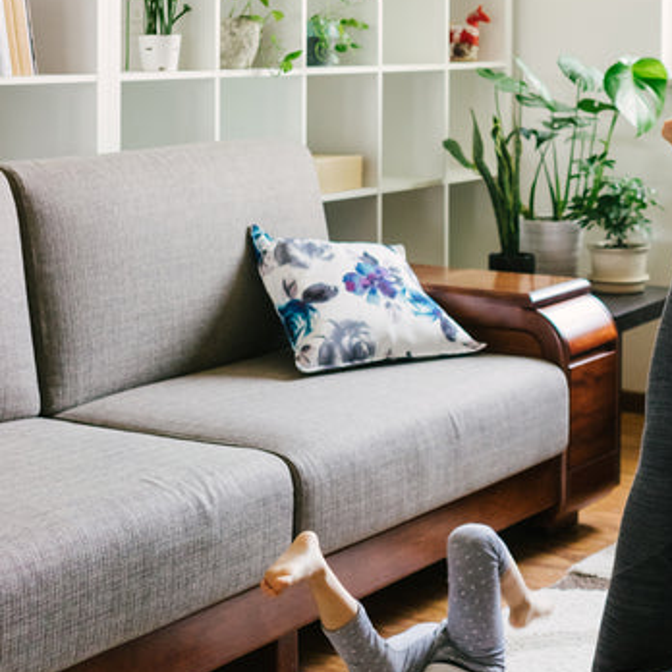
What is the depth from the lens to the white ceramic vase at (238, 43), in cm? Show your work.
Edge pixels: (240, 17), (240, 69)
True span across the view ≈ 12.9 cm
Span in pixels = 69 - 17 = 52 px
Focal length ≈ 1560 px
Depth = focal length * true span / span in pixels = 1560 * 12.9 / 52 = 387.0 cm
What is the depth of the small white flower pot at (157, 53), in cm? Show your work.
Edge pixels: (134, 53), (180, 53)
True span across the view ≈ 10.6 cm
Span in pixels = 180 - 134 = 46 px
Depth = focal length * true span / span in pixels = 1560 * 10.6 / 46 = 359.5 cm
